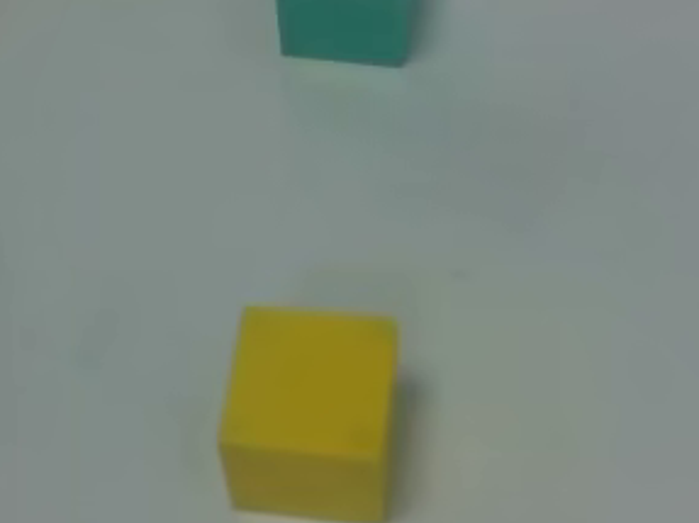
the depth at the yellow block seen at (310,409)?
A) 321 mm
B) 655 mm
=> A
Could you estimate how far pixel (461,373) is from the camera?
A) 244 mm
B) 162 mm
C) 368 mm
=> C
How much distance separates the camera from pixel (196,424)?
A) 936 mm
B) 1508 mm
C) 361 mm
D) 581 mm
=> C
